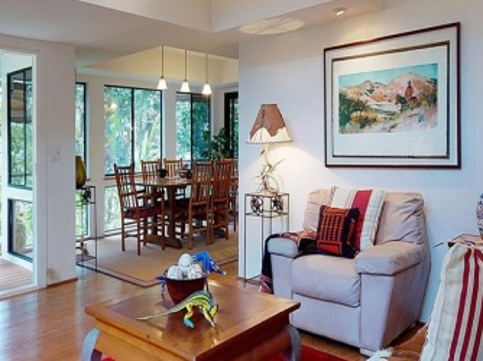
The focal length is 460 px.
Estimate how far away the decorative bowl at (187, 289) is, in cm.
228.7
